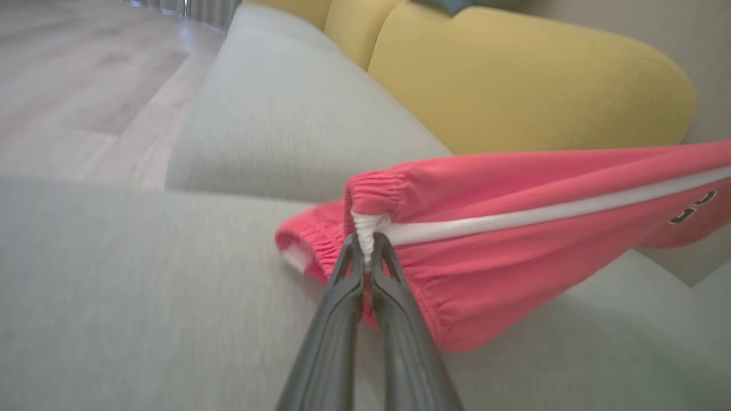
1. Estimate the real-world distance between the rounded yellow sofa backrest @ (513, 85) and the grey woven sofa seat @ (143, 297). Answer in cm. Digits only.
69.7
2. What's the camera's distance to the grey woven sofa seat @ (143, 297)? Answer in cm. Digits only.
14.6
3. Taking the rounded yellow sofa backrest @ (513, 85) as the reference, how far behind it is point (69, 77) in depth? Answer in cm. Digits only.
43.0
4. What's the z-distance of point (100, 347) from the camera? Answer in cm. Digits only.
12.0
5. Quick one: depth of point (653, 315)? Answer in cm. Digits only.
29.9
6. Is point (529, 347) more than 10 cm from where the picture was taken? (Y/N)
Y
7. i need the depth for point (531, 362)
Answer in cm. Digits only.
18.7
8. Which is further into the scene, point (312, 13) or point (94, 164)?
point (312, 13)
